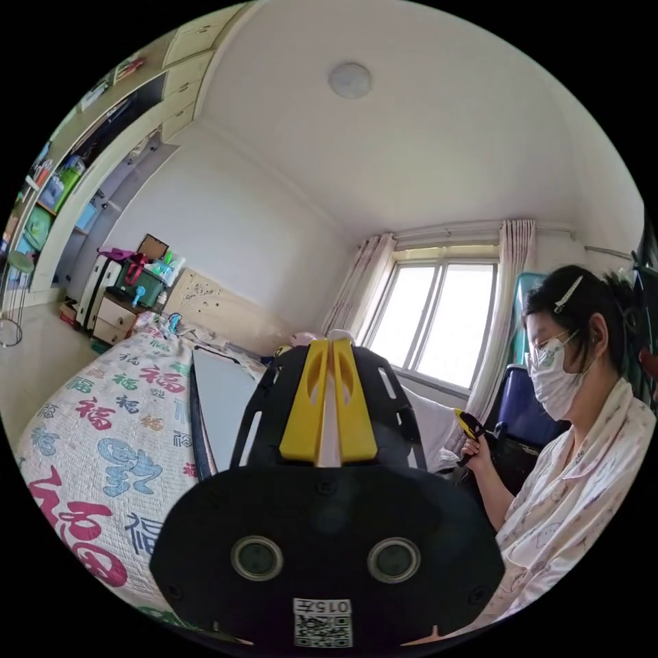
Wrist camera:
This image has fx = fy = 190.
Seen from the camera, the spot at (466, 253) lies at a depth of 2.231 m.
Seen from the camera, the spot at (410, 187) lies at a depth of 2.002 m.
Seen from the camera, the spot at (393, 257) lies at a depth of 3.103 m.
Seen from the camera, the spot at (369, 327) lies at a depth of 2.989 m.
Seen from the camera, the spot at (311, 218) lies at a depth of 3.066 m.
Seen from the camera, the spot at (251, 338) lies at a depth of 2.801 m.
